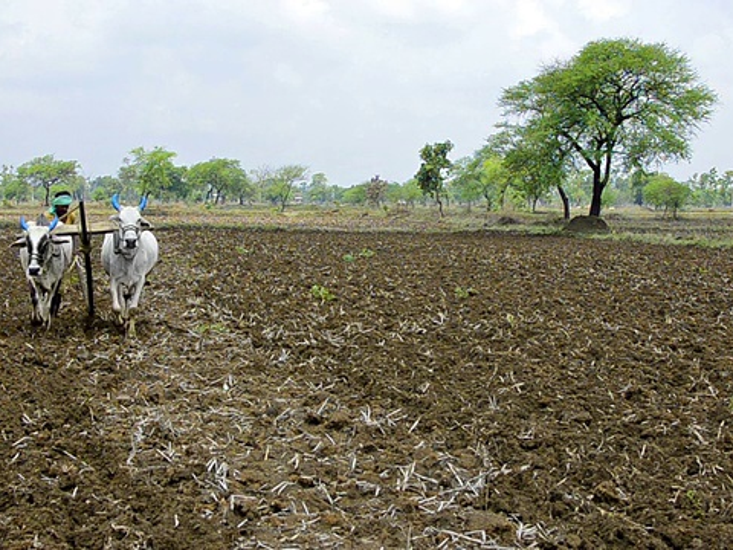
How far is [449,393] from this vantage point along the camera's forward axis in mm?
6726

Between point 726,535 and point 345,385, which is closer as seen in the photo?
point 726,535

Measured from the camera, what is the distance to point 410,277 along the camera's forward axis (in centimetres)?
1390

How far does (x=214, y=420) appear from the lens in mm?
6049

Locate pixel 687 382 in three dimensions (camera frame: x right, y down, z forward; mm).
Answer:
(3543, 1190, 7075)

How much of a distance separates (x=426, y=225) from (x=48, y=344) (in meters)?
32.5

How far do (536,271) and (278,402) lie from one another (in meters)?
9.98

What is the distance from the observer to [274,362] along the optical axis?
25.8 ft

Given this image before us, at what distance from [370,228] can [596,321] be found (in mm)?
24304

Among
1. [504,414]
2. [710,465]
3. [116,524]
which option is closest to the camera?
[116,524]

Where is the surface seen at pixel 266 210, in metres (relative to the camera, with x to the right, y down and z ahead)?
(-11.31, -7.32, 70.13)

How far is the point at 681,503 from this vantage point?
4.66 m

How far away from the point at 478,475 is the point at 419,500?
0.63 m

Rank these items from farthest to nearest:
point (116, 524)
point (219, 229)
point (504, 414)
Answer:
point (219, 229)
point (504, 414)
point (116, 524)

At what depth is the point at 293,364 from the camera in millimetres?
7819

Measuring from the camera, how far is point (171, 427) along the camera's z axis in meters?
5.74

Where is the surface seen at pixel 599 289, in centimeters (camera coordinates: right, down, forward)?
(460, 29, 1261)

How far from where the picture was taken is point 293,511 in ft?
14.7

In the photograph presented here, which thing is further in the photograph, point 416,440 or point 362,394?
point 362,394

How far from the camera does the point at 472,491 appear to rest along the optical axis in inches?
191

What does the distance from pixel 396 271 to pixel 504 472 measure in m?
9.91

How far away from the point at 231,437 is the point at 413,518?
200 cm

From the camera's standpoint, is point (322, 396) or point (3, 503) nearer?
point (3, 503)
